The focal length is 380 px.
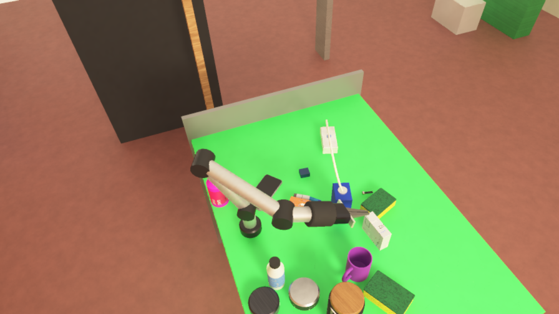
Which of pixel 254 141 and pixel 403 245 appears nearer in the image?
pixel 403 245

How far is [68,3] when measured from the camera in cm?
195.5

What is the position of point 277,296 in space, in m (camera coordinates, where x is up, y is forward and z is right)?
(-0.377, 1.036, -0.006)

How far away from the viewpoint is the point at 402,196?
1289mm

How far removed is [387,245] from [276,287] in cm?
36.0

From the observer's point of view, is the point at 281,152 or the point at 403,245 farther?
the point at 281,152

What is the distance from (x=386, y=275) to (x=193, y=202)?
147.2cm

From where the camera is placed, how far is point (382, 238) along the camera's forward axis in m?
1.110

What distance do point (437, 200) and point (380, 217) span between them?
207 mm

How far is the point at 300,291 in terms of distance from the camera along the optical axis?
1.041 m

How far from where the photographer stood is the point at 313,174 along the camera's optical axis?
1.370 meters

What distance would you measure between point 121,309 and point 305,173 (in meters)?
1.211

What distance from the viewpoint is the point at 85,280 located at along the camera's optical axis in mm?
1975

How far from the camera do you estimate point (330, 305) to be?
0.931 metres

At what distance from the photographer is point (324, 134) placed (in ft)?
4.795

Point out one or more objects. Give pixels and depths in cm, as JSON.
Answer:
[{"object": "box", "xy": [376, 230], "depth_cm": 112.4}, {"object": "jar", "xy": [345, 299], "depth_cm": 92.2}, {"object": "mug", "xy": [359, 260], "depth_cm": 112.7}, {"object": "can", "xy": [264, 301], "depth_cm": 102.8}]

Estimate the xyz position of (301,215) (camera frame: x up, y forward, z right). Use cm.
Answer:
(-14.9, 96.9, 5.6)

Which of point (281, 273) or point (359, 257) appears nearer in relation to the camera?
point (281, 273)
